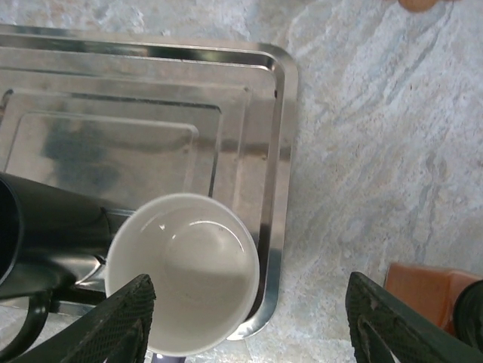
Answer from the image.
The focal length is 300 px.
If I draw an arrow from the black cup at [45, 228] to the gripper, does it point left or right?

right

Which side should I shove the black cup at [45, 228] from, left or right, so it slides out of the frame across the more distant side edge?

left

